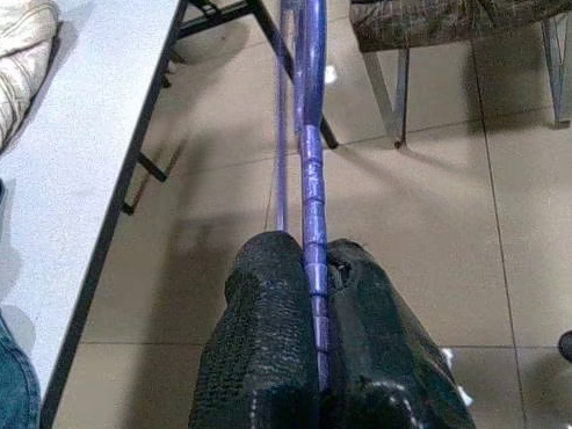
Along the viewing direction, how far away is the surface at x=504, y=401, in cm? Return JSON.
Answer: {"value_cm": 84.4}
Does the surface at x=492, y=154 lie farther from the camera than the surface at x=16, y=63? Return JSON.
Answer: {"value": true}
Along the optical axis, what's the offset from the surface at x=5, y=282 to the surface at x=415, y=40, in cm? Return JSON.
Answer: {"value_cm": 48.1}
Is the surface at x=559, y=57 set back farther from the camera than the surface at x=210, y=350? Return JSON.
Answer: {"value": true}
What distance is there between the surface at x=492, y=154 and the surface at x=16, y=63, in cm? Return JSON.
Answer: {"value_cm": 97.2}
